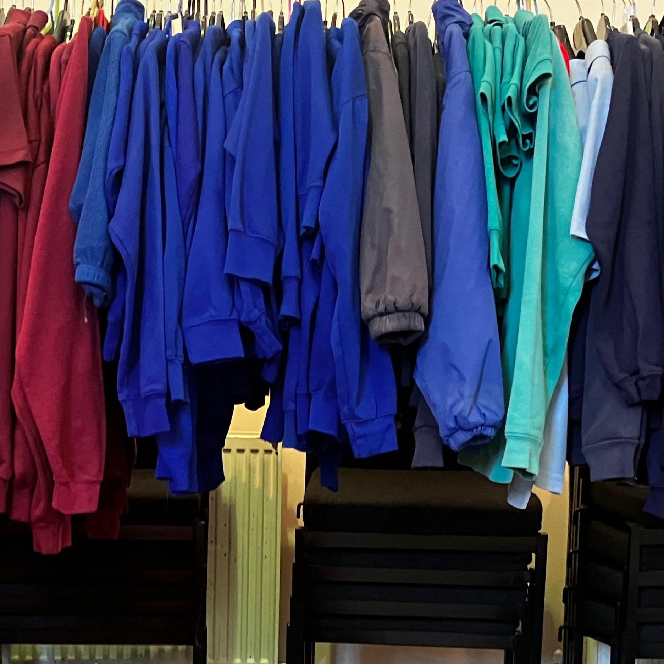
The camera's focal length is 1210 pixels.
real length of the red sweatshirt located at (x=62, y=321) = 72.3 cm.
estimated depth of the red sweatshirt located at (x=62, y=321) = 165.4 cm.
